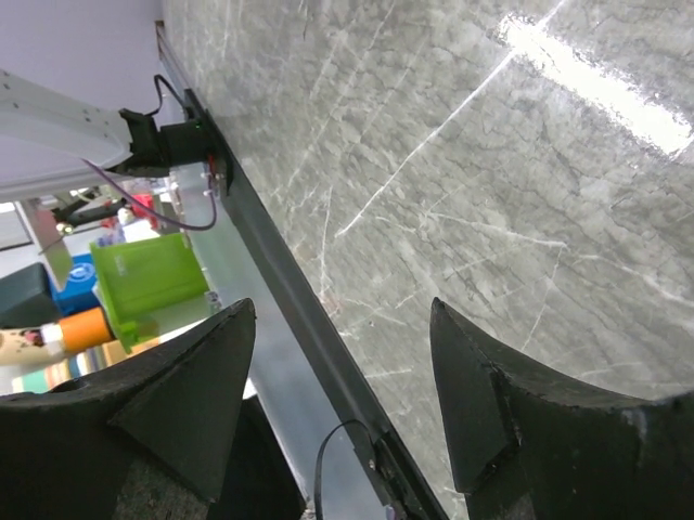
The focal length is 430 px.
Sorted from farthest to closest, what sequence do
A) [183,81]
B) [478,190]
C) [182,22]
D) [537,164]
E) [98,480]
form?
1. [183,81]
2. [182,22]
3. [478,190]
4. [537,164]
5. [98,480]

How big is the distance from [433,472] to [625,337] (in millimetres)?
233

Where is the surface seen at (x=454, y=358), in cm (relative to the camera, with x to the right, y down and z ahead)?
(2.6, 2.6, 11.0)

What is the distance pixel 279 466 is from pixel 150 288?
0.629 metres

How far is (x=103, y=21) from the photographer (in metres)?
0.727

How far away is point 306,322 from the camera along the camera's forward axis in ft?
1.664

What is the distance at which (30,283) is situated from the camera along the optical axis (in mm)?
2303

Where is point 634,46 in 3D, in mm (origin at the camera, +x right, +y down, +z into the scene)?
(95, -72, 143)

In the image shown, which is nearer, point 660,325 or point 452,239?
point 660,325

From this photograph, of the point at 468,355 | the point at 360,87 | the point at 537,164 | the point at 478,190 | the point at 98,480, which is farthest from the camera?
the point at 360,87

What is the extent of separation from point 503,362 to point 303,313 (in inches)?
16.92

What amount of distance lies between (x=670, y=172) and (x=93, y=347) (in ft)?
9.142

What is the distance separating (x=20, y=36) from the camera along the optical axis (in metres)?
0.686

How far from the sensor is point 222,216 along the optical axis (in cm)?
72.4

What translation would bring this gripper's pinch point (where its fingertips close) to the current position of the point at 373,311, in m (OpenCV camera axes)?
(0.021, 0.027, 0.211)

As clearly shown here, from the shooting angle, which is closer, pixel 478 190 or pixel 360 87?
pixel 478 190

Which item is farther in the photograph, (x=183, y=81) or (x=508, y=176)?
(x=183, y=81)

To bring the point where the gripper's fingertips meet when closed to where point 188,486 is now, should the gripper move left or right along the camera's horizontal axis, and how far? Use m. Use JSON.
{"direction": "left", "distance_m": 0.031}

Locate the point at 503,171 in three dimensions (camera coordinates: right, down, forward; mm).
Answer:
(71, -41, 204)

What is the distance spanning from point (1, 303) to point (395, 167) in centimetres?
270.7

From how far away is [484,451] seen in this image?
0.085 meters

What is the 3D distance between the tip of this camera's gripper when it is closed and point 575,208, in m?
0.109

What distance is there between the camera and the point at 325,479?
2.118ft

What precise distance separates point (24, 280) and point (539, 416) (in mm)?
2913

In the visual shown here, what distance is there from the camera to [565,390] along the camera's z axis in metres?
0.073

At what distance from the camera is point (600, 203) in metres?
0.168

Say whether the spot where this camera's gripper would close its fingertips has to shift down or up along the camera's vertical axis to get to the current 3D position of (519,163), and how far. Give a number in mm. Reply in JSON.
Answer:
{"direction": "up", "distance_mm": 62}
